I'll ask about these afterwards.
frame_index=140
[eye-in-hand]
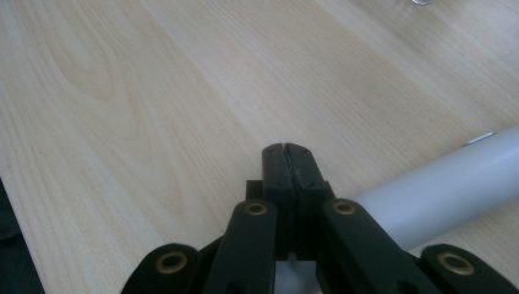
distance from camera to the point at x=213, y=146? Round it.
About 13 cm from the camera.

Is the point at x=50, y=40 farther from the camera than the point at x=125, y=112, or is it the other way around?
Probably the point at x=50, y=40.

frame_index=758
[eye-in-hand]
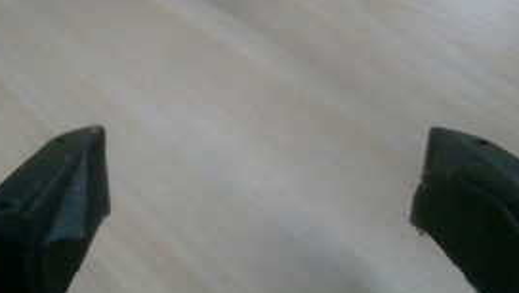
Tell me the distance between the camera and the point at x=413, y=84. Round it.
The point at x=413, y=84 sits about 18 cm away.

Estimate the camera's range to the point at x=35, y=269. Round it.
Somewhere near 7 cm.

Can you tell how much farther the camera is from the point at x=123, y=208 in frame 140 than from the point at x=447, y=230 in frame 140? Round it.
Depth difference is 3 cm.

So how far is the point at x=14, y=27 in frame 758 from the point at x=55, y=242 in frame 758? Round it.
approx 17 cm

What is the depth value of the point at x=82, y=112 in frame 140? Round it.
14 cm.

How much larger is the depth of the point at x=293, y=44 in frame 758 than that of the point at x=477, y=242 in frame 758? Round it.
The point at x=293, y=44 in frame 758 is 10 cm farther back.

